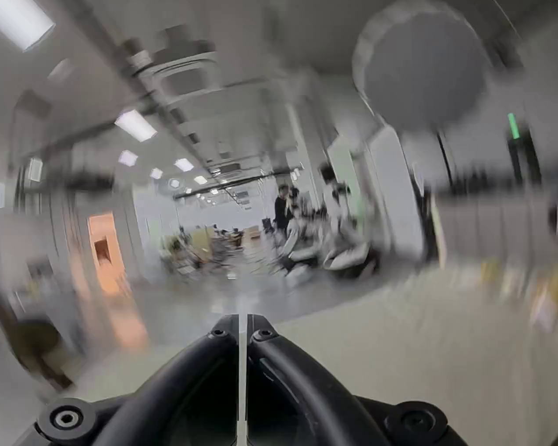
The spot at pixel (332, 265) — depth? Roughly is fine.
roughly 323 cm
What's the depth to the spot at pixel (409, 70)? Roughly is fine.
roughly 108 cm
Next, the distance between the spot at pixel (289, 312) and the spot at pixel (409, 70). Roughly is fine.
roughly 240 cm
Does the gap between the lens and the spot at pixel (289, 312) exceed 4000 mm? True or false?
false
